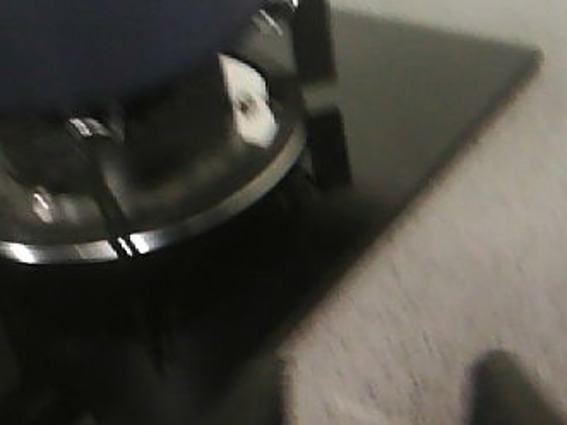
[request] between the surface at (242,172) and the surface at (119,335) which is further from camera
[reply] surface at (242,172)
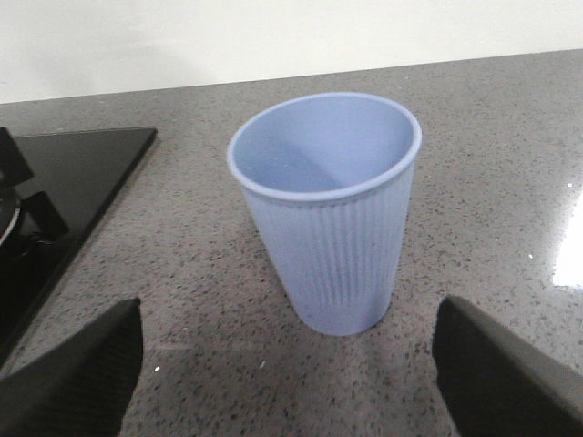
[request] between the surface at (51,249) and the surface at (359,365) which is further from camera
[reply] surface at (51,249)
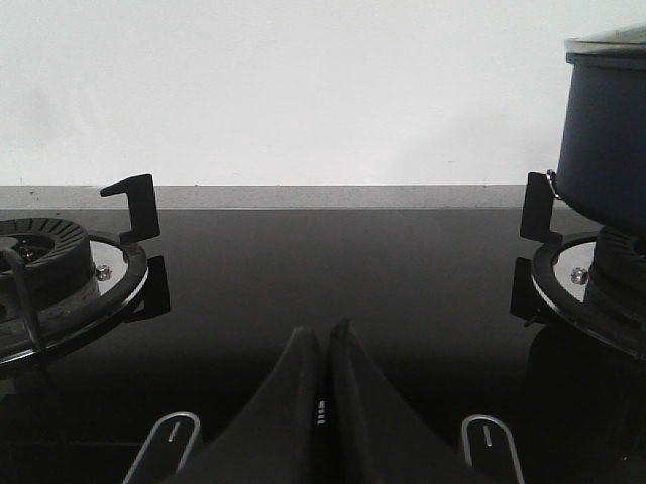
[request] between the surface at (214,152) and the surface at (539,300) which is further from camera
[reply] surface at (214,152)
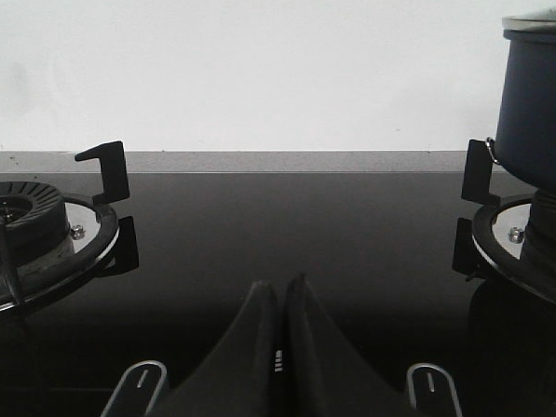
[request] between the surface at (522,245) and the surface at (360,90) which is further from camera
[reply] surface at (360,90)
